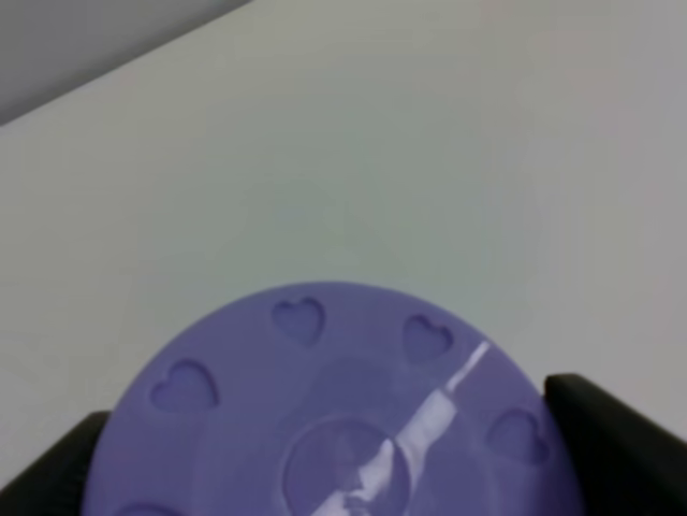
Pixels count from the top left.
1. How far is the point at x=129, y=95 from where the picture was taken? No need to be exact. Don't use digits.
eleven inches
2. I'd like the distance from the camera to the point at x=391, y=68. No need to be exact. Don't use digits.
twelve inches
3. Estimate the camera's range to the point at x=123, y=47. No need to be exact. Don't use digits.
twelve inches
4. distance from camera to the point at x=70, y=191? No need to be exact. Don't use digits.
ten inches
